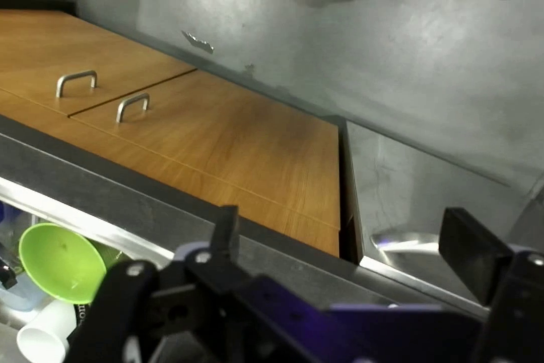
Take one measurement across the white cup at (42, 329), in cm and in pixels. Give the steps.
True size ≈ 7.0 cm
Edges: (26, 324), (66, 338)
Apparent size = √((66 − 26)² + (338 − 324)²) = 42 px
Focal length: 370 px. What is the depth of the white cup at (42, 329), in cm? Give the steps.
Distance from the camera = focal length × true size / apparent size = 370 × 7.0 / 42 = 61.7 cm
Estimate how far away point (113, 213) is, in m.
0.44
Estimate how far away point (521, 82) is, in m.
1.05
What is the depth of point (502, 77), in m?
1.06
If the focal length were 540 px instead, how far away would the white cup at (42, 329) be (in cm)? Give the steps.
Distance from the camera = focal length × true size / apparent size = 540 × 7.0 / 42 = 90.0 cm
